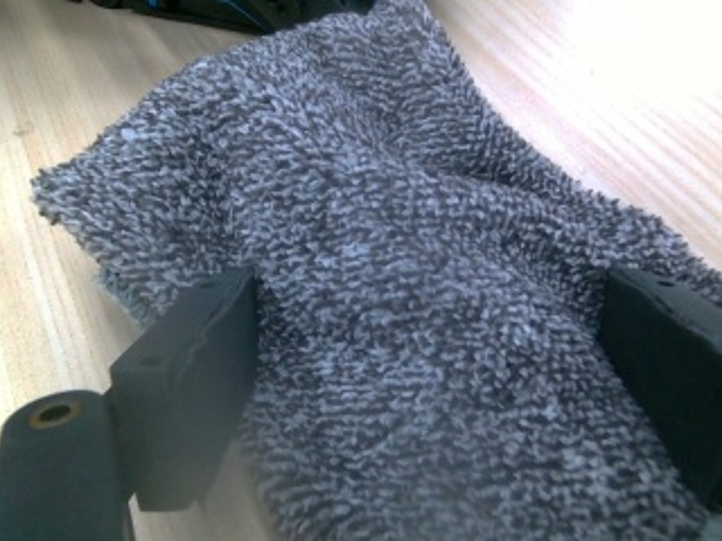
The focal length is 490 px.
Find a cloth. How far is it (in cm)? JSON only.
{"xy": [429, 316], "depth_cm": 8.4}
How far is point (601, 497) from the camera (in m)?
0.07
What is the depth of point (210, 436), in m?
0.07
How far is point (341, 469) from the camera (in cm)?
7.5
